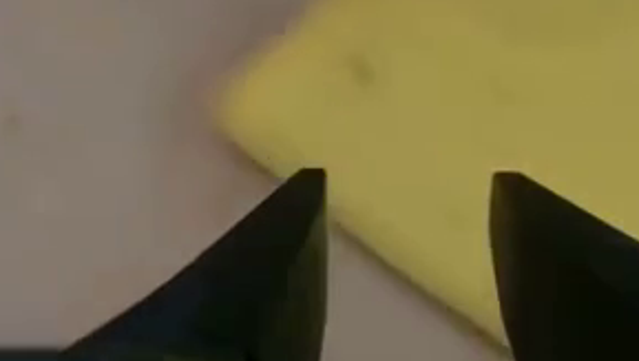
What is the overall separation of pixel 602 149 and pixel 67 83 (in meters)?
0.158

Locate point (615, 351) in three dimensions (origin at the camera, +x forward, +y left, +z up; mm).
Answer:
(65, -27, -15)

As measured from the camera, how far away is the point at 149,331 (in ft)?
0.216

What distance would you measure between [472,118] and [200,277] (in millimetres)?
147

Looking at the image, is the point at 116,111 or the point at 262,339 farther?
the point at 116,111

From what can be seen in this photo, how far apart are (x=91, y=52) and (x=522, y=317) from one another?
0.169m

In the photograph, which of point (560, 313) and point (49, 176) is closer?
point (560, 313)

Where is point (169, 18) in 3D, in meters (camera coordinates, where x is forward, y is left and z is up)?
(0.222, 0.047, 0.051)

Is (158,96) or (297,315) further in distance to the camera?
(158,96)

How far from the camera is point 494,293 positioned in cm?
19.0

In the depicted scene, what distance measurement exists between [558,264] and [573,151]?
136 millimetres

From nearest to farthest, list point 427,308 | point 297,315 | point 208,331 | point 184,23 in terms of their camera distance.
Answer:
point 208,331, point 297,315, point 427,308, point 184,23

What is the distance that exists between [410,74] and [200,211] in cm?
7.3

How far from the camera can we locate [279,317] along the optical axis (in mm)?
81

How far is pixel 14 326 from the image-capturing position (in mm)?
190

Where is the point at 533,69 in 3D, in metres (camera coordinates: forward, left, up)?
(0.213, -0.065, 0.033)

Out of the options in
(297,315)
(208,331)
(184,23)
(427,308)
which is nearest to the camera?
(208,331)

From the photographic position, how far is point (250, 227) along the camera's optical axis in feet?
0.291

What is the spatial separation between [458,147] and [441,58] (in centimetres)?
2.9

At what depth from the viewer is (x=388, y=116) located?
0.209 meters

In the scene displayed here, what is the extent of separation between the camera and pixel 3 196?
0.664ft

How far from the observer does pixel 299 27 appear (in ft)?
0.721

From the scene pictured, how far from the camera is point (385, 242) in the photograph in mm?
196
